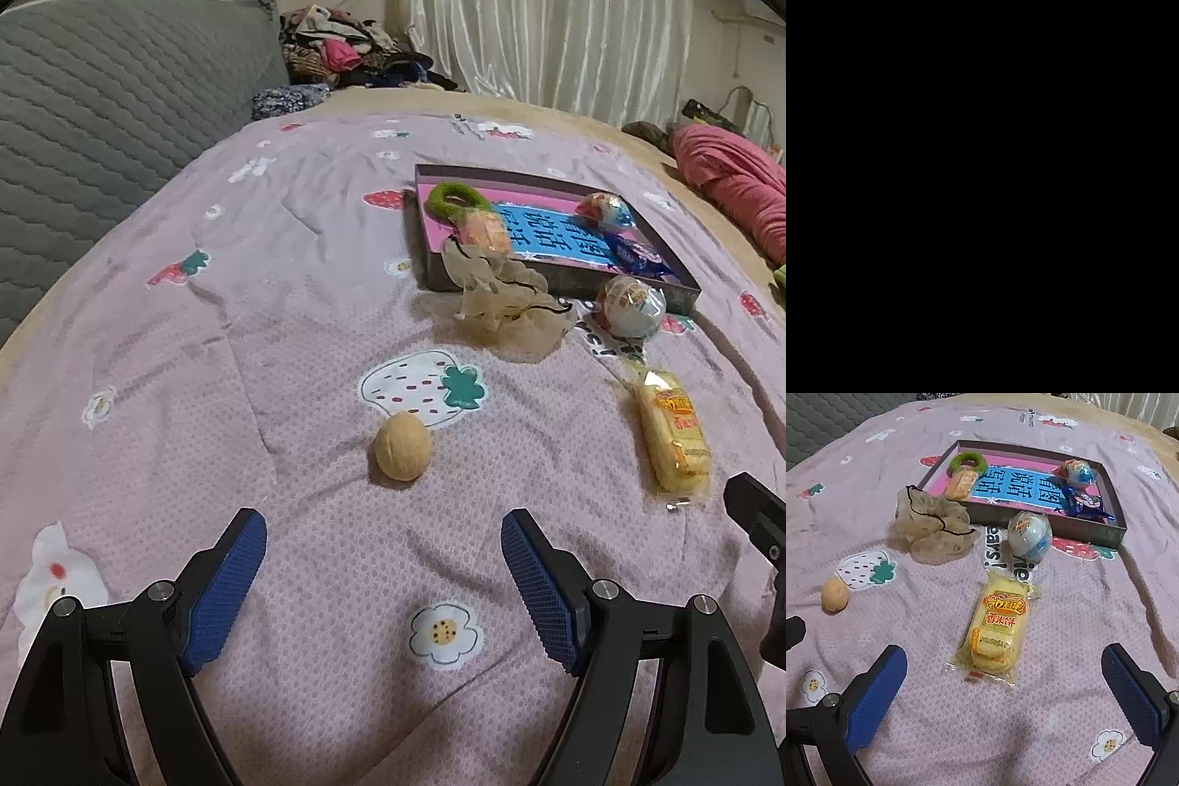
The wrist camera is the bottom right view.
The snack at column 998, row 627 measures 4 centimeters across.
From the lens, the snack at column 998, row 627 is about 19 centimeters away.
